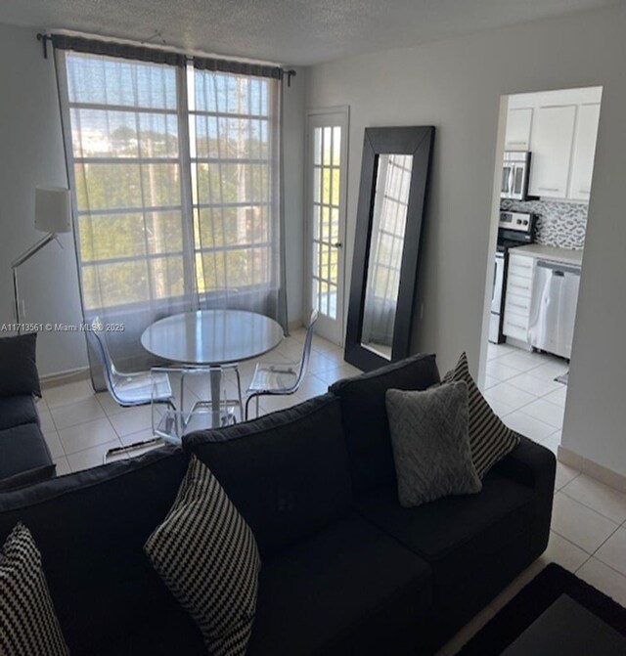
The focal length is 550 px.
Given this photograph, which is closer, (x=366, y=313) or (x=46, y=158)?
(x=46, y=158)

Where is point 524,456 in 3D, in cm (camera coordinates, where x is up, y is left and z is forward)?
(-55, -90, 232)

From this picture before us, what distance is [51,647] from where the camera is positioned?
1316 mm

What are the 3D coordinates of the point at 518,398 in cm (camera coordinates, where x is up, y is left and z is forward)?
(-53, -156, 413)

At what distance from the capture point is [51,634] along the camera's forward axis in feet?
4.37

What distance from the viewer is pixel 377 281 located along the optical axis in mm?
4492

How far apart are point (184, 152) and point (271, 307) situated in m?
1.65

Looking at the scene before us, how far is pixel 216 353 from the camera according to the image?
3.11 m

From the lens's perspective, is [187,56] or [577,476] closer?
[577,476]

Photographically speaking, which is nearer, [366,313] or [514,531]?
[514,531]

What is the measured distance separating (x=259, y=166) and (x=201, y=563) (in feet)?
12.9

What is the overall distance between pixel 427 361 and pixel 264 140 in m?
3.04

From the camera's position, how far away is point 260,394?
10.7 ft

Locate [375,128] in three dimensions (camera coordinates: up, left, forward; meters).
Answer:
(1.56, -0.49, 4.28)

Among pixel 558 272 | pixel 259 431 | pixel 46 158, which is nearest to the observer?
pixel 259 431

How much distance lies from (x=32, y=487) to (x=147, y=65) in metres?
3.46

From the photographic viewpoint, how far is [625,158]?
2.72 m

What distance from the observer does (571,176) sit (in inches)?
177

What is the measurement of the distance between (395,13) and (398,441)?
7.54ft

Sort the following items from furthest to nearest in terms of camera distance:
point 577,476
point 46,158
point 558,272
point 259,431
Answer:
point 558,272 > point 46,158 > point 577,476 > point 259,431

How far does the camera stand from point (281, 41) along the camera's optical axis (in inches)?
149

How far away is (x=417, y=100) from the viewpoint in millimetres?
3941

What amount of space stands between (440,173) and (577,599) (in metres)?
2.74
